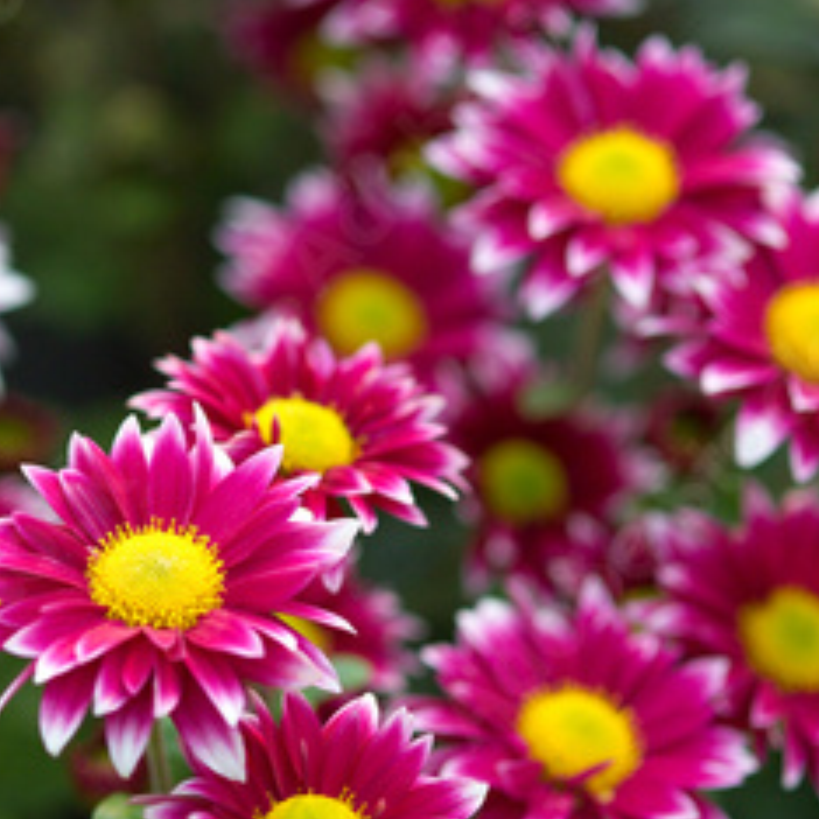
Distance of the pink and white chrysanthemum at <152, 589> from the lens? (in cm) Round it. The pink and white chrysanthemum at <152, 589> sits about 34cm away.
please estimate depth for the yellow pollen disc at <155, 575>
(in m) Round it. About 0.34m.
